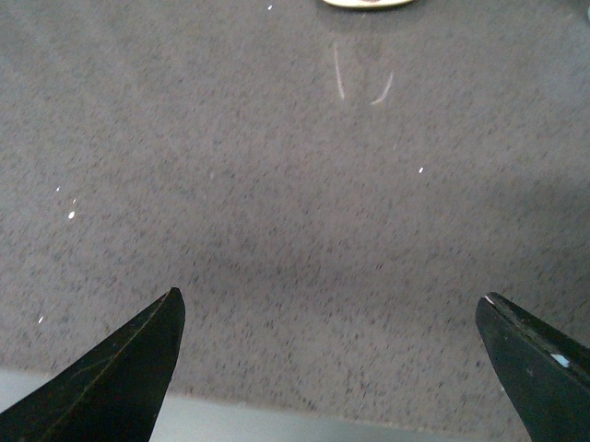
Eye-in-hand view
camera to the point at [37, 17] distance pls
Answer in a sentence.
In this image, the depth of the point at [37, 17] is roughly 48.8 cm.

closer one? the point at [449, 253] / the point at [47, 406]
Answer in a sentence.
Between the point at [449, 253] and the point at [47, 406], the one that comes first in depth is the point at [47, 406].

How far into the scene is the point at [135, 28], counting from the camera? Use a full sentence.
The distance between the camera and the point at [135, 28] comes out to 45.6 cm.

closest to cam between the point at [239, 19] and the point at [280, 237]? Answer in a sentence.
Of the two, the point at [239, 19] and the point at [280, 237], the one nearest the camera is the point at [280, 237].

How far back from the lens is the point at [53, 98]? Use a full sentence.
The distance between the camera and the point at [53, 98] comes out to 41.5 cm.

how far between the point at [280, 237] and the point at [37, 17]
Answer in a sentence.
From the point at [280, 237] to the point at [37, 17] it is 47.7 cm.

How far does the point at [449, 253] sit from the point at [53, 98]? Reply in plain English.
Straight-line distance, the point at [53, 98] to the point at [449, 253]: 44.8 cm.

